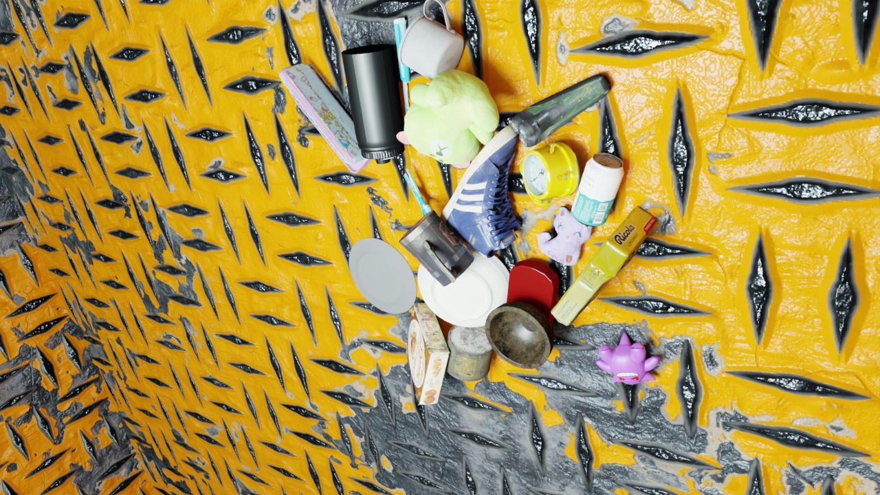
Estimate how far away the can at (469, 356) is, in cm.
120.7
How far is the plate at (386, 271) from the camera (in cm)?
132.0
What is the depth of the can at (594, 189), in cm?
92.7
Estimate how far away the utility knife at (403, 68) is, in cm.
105.3
